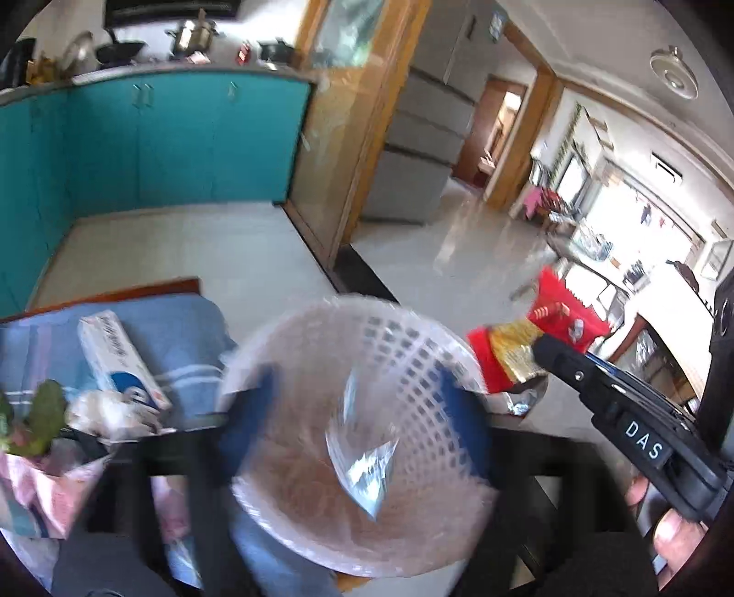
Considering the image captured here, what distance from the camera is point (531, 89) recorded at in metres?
2.530

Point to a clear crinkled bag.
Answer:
(362, 464)

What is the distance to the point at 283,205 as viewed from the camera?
1.560 meters

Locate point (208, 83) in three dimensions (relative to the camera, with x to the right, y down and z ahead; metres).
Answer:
(-0.669, -0.966, 0.883)

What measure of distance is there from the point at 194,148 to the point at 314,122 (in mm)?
610

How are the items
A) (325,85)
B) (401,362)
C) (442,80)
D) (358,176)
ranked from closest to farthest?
1. (401,362)
2. (358,176)
3. (325,85)
4. (442,80)

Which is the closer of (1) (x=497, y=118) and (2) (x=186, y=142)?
(2) (x=186, y=142)

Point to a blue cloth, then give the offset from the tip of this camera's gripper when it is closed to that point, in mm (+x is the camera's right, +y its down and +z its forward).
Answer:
(152, 331), offset (-219, 4, 114)

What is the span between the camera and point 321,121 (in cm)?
112.5

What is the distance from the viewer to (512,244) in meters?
2.414

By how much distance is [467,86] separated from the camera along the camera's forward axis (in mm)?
1302

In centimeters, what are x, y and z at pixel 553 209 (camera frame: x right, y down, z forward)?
(289.0, -125.9, 322.4)

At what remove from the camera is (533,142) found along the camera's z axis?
2.854 meters

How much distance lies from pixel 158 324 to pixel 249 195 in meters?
1.345

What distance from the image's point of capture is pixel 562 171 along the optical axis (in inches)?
137.94

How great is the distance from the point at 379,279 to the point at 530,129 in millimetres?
3547

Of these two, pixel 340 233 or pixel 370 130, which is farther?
pixel 340 233

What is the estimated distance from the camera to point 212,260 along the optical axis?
1.050 metres

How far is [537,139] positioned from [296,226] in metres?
3.571

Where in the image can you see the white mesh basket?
[413,348]
